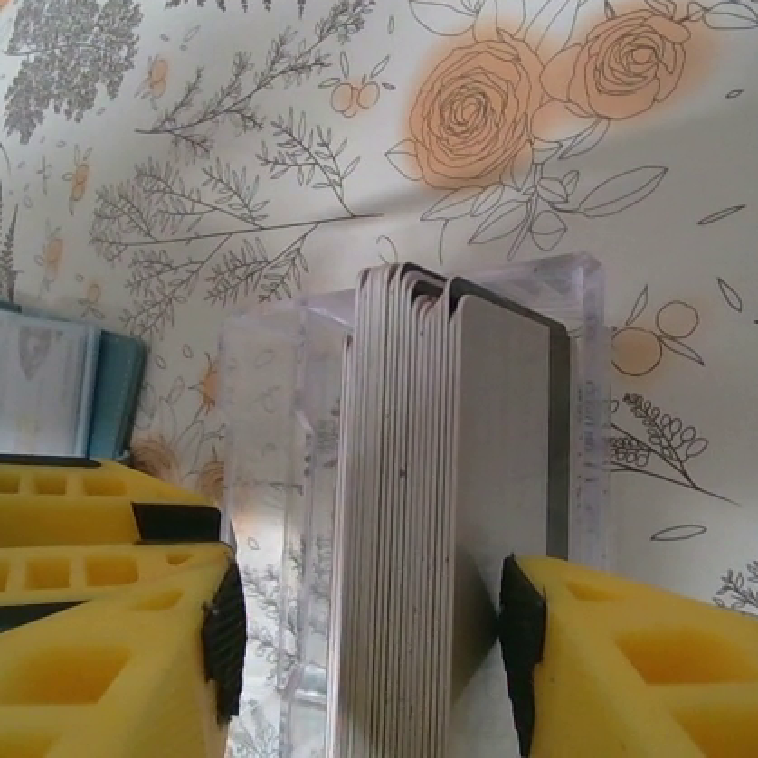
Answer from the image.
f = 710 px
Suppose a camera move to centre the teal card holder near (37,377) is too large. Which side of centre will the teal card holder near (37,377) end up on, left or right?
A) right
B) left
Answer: A) right
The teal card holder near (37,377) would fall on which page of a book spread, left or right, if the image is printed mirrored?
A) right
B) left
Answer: A) right
